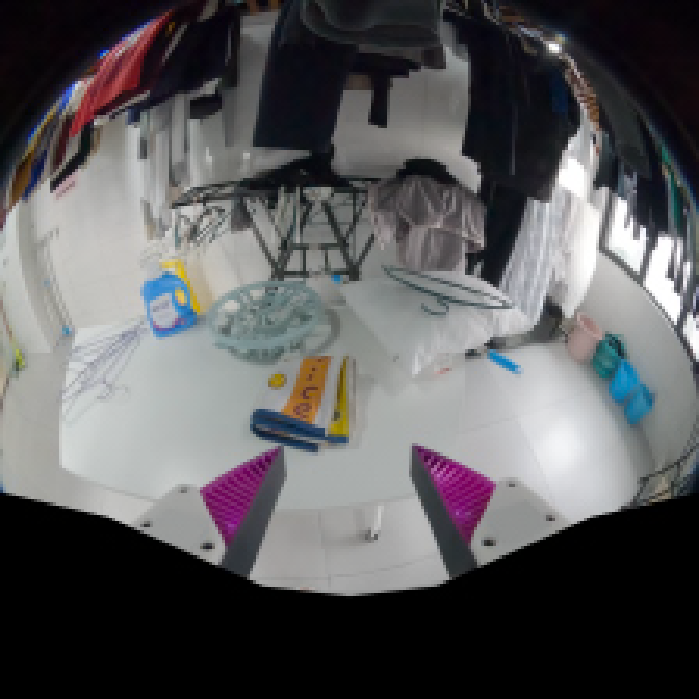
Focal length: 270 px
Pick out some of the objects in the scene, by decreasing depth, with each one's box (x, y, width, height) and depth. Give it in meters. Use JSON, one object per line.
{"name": "black pants", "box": [468, 178, 59, 109], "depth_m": 1.099}
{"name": "gray shirt", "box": [368, 175, 119, 96], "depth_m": 1.092}
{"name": "black metal rack", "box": [172, 178, 206, 103], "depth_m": 1.084}
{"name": "blue detergent bottle", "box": [140, 259, 57, 78], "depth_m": 0.641}
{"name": "dark green clothes hanger", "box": [384, 265, 131, 50], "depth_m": 0.639}
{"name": "white plastic bag", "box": [343, 271, 187, 107], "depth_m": 0.582}
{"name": "folded printed cloth", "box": [250, 356, 103, 96], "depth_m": 0.533}

